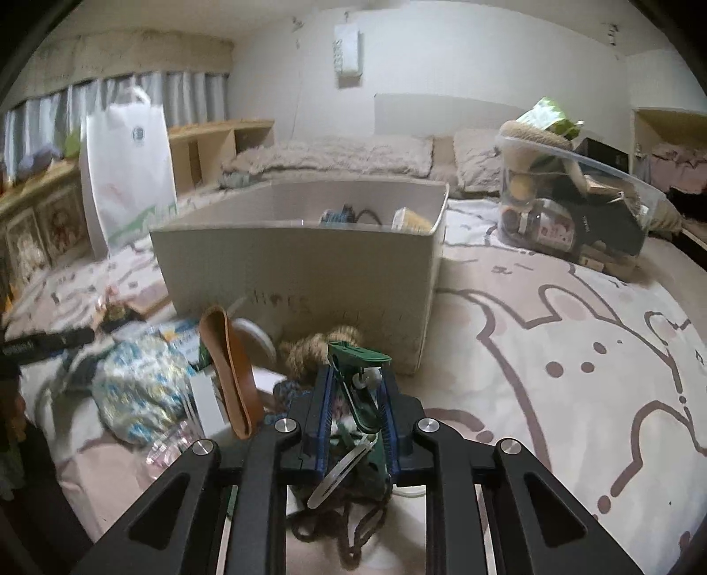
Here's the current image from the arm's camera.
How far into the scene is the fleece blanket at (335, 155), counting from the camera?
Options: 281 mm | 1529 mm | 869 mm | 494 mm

869 mm

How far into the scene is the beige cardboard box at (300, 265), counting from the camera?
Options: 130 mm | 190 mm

190 mm

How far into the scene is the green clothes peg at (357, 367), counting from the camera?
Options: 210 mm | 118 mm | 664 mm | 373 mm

118 mm

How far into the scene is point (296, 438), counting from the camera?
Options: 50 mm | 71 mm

71 mm

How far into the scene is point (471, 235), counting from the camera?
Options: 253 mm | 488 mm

488 mm

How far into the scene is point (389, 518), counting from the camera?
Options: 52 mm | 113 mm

113 mm

